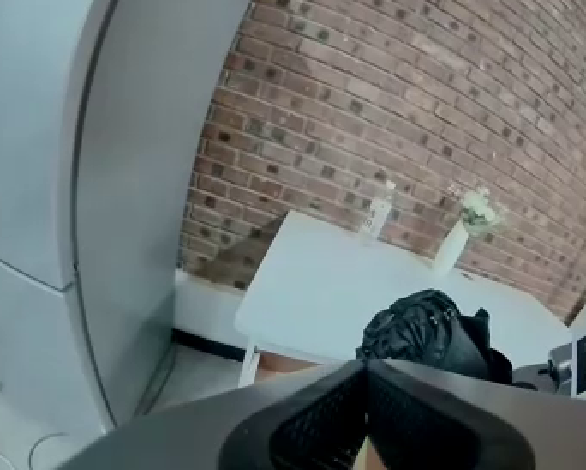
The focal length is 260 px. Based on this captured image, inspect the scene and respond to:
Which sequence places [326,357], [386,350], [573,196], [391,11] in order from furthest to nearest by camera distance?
1. [573,196]
2. [391,11]
3. [326,357]
4. [386,350]

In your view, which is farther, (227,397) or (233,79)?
(233,79)

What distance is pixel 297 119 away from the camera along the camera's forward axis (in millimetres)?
792

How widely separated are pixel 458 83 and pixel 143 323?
1273 mm

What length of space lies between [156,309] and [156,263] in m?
0.19

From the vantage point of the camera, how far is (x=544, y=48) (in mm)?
555

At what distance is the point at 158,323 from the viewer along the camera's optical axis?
0.90 meters

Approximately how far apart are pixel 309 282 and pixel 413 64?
75.1 centimetres

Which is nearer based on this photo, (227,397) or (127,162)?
(227,397)

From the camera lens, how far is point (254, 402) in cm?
7.6

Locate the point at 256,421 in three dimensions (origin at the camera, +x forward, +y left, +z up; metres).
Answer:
(0.065, 0.013, -0.052)

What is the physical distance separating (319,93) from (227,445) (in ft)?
2.83

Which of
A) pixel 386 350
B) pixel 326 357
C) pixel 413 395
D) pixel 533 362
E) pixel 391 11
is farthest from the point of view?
pixel 391 11

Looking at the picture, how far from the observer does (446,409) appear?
0.06 metres

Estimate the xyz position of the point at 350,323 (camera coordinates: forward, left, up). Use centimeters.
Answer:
(44.1, -9.8, -15.9)

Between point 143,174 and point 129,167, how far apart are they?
0.200ft

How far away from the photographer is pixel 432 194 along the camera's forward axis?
2.724 feet

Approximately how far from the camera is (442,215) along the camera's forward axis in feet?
2.80

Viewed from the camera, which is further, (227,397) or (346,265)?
(346,265)

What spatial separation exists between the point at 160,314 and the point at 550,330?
4.682 feet

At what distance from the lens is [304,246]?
0.68m

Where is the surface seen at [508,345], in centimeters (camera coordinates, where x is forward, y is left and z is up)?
(48.6, -53.8, -29.6)

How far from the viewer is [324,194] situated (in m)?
0.87
